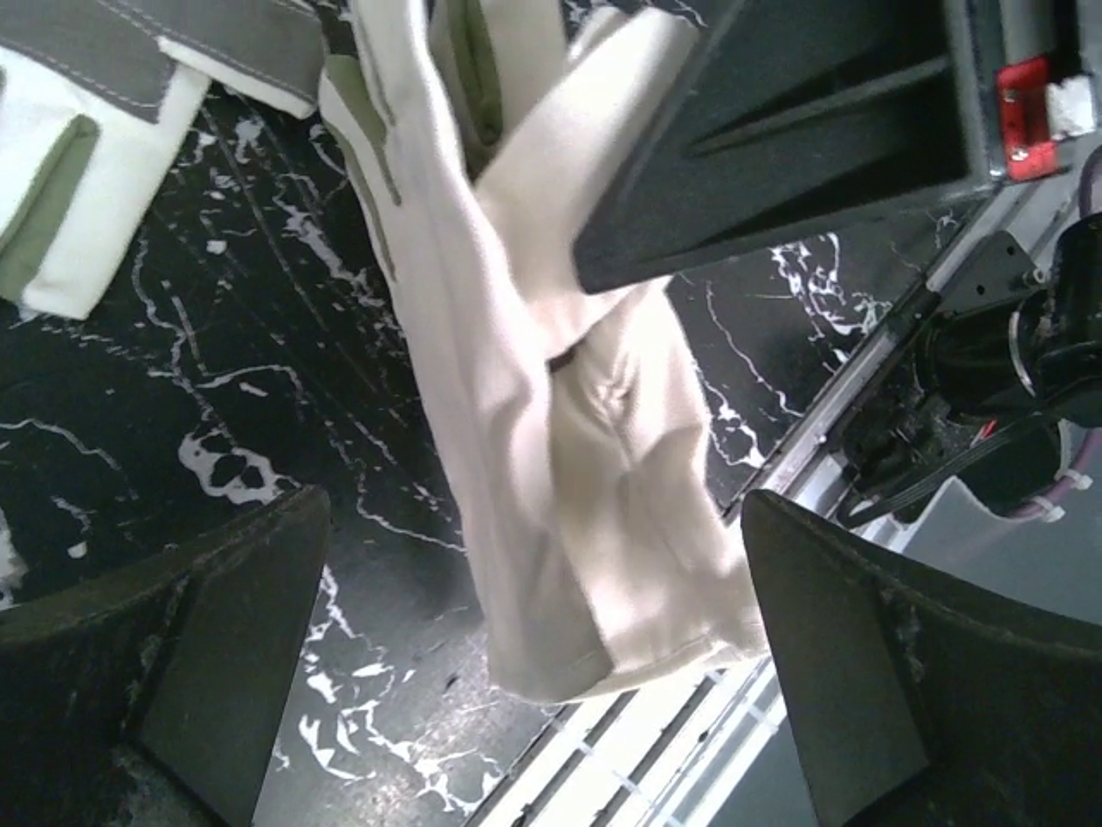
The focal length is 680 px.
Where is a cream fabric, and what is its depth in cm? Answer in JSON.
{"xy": [610, 569], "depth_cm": 17.7}
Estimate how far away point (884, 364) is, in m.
0.390
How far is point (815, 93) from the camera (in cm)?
13.2
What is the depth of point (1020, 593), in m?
0.398
